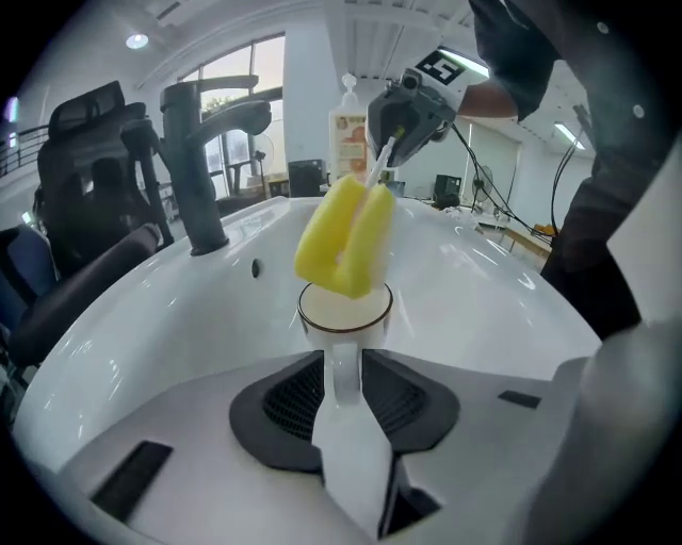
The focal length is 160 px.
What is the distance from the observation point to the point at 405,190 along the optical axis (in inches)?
121.84

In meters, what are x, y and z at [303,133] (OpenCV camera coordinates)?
(-0.768, -2.766, 2.552)

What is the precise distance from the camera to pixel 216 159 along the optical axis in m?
2.89

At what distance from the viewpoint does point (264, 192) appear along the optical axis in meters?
2.91

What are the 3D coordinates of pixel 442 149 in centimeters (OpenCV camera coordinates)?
(213.4, -261.8, 257.6)

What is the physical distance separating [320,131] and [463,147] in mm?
3080

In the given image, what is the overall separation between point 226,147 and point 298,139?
192.9 cm

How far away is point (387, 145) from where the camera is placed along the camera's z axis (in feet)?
0.52

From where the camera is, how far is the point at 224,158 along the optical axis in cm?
289.2

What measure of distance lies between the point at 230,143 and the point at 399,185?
3.94m

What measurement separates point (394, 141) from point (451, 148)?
415.1 cm

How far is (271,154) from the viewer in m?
2.86

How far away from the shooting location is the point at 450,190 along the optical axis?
9.229 ft

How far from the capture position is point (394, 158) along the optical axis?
160mm

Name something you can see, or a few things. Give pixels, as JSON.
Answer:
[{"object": "sponge", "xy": [343, 240]}]
